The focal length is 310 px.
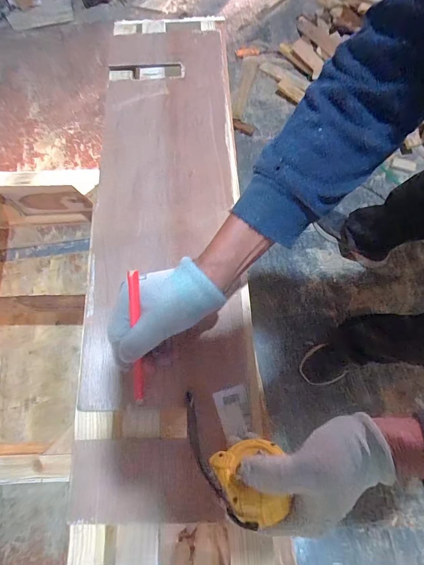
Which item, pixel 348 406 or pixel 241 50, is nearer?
pixel 348 406

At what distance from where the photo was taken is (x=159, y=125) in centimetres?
47.4

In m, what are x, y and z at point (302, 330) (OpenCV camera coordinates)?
(0.300, 0.166, 1.059)

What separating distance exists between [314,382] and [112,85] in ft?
3.112

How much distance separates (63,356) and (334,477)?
92.8 cm

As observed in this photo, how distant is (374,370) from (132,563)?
901 mm

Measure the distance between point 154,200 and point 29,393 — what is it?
0.852 metres

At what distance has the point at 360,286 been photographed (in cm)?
113.8

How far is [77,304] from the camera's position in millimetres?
816

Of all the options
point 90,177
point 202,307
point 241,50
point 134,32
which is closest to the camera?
point 202,307

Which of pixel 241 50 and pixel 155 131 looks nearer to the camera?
pixel 155 131

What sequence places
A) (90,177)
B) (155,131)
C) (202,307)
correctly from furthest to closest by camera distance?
(90,177) → (155,131) → (202,307)

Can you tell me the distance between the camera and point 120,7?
179.0 cm

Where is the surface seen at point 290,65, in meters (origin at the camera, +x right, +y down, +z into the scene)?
(0.363, -1.026, 1.508)

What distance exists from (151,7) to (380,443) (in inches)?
96.39

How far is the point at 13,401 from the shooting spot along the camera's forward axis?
925 mm

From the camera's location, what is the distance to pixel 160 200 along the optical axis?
42.8cm

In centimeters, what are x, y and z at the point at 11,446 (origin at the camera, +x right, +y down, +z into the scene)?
(-60.1, 49.1, 86.9)

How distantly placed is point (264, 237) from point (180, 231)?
15.5cm

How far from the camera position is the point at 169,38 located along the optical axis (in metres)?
0.531

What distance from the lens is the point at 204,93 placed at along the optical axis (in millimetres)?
500

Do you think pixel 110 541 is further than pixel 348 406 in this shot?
No

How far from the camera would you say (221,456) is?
0.294m
